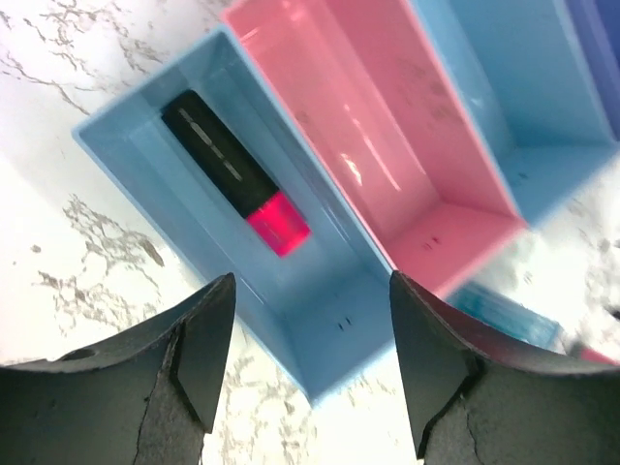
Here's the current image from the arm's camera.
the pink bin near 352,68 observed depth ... 233mm
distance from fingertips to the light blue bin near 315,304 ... 111mm
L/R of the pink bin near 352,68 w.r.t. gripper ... Right
